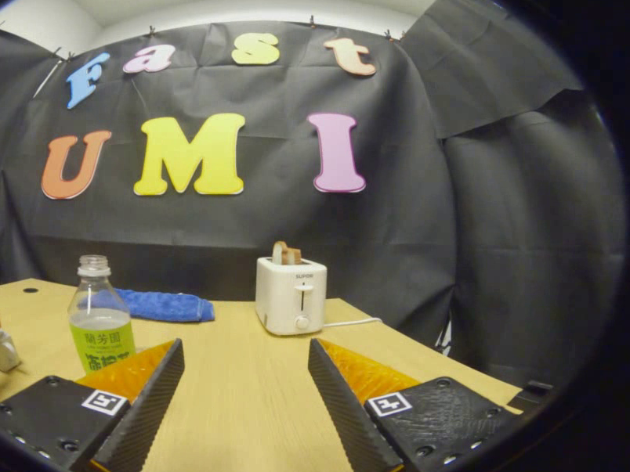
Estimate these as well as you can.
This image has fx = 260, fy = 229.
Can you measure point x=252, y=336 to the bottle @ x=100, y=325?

35.0 centimetres

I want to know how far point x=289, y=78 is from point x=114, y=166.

69.1 centimetres

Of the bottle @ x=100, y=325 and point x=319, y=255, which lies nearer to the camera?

The bottle @ x=100, y=325

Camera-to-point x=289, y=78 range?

76.3 centimetres

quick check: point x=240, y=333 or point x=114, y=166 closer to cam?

Point x=240, y=333

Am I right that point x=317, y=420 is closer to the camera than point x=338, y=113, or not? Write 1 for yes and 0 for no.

1

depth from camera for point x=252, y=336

45.3 centimetres

